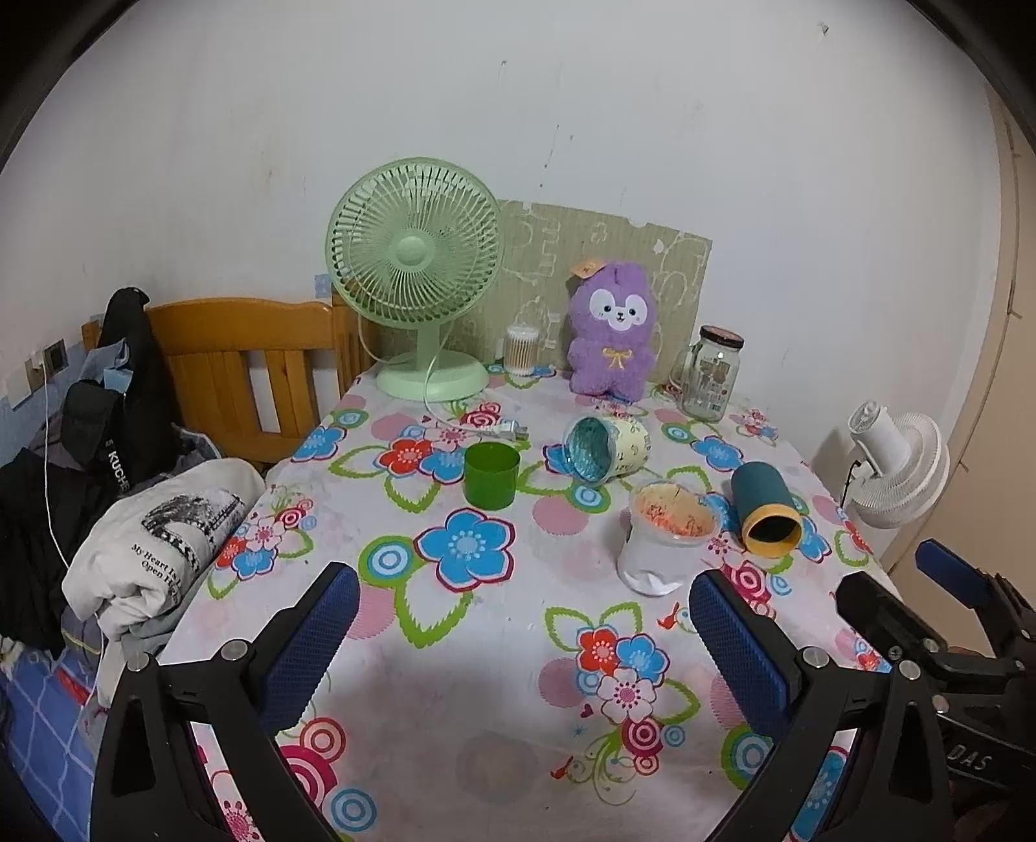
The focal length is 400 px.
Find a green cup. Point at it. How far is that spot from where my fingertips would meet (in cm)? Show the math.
Where the fingertips would meet: at (520, 556), depth ≈ 13.1 cm
Green cup: at (491, 463), depth ≈ 38.9 cm
Ahead = object depth - fingertip depth = 38.9 - 13.1 = 25.8 cm
Right of the fingertips ≈ -3.0 cm
Down from the fingertips ≈ -2.4 cm
Distance = sqrt(ahead^2 + right^2 + down^2) = sqrt(25.8^2 + (-3.0)^2 + (-2.4)^2) = 26.1 cm
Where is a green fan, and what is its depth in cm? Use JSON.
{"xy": [412, 249], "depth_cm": 39.4}
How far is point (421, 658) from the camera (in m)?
0.239
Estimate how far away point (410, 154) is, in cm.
49.6
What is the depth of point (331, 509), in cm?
34.8
